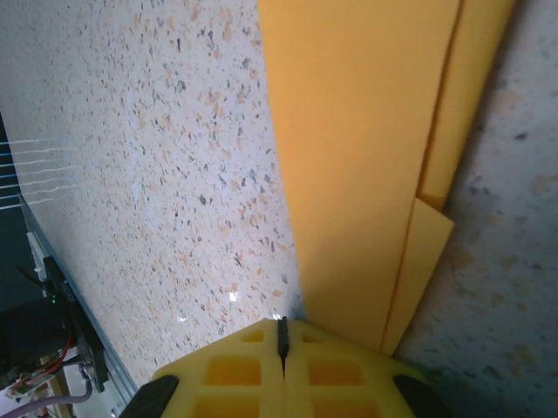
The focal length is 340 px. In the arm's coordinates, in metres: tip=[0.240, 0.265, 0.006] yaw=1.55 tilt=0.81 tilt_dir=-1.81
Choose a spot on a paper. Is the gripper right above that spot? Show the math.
Paper: at (353, 67)
Spot straight below the gripper: (293, 334)
Gap right in the image ~ 0.020 m
Gap up in the image ~ 0.067 m
Image right, in the arm's axes = (cos(yaw), sin(yaw)) = (cos(1.55), sin(1.55)) = (0.021, 1.000)
Image up, in the arm's axes = (-sin(yaw), cos(yaw)) = (-1.000, 0.021)
Move = gap right * image right + gap up * image up = 0.020 * (0.021, 1.000) + 0.067 * (-1.000, 0.021) = (-0.067, 0.021) m
Target = tip + move = (0.240, 0.265) + (-0.067, 0.021) = (0.173, 0.286) m
Distance to move = sqrt((-0.067)**2 + 0.021**2) = 0.070 m
Lined up (within 0.02 m)? 0.070 >= 0.02, so no
